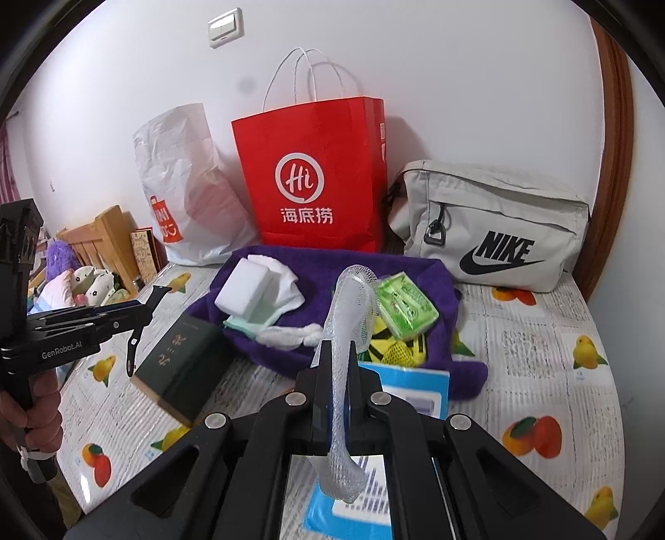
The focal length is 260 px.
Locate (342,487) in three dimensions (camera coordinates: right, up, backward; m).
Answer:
(0.002, -0.081, -0.077)

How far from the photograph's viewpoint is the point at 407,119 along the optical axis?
0.38 metres

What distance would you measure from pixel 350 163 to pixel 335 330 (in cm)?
29.0

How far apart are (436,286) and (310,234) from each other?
22.6cm

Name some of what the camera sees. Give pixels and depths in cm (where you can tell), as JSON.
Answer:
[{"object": "dark green book", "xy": [183, 357], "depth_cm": 23.6}, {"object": "translucent white foam-net sleeve", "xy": [353, 303]}]

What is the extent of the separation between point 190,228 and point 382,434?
0.46 meters

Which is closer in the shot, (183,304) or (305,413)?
(305,413)

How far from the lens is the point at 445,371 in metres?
0.20

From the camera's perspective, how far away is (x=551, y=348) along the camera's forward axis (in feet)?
0.83

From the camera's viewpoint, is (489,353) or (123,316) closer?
(123,316)

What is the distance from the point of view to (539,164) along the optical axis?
333 mm

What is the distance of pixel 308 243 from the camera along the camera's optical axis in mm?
445

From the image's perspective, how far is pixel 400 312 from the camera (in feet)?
0.91

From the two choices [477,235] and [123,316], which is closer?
[123,316]

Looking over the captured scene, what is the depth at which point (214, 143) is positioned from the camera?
1.597 ft

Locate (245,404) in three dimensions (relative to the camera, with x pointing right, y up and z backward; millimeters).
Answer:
(-106, -139, -255)

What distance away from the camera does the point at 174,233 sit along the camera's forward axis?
1.361ft
